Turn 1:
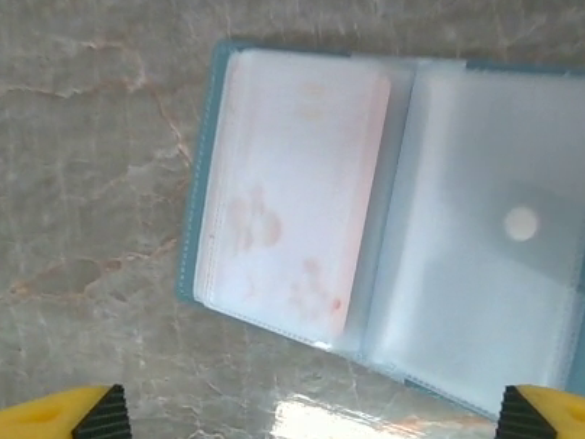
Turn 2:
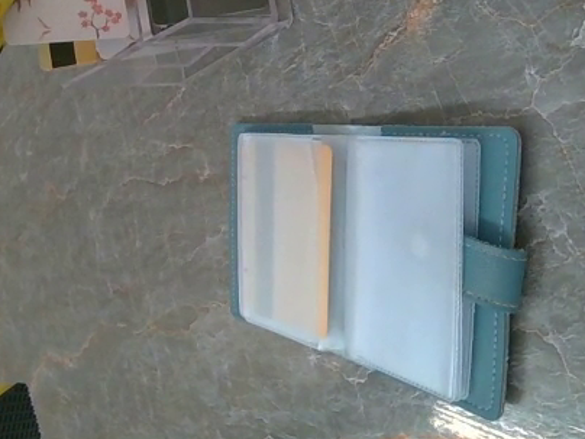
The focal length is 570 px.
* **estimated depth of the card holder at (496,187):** 19.3 centimetres
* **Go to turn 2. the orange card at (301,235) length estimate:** 9.3 centimetres
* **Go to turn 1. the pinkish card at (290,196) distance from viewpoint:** 19.3 centimetres
